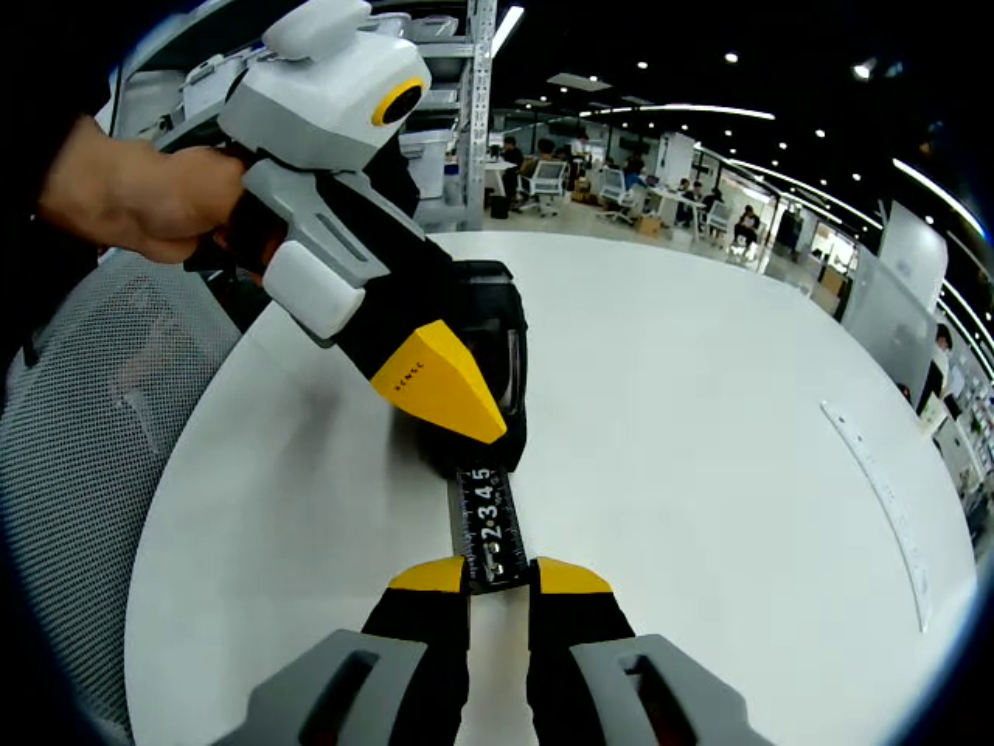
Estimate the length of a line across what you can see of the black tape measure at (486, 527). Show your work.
Physical size ≈ 2.1 cm
Opposite edges: (462, 533), (517, 520)
Size in the image = √((517 − 462)² + (533 − 520)²) = 57 px
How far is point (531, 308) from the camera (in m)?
0.301
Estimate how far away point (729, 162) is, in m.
3.465
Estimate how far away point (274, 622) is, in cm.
9.3
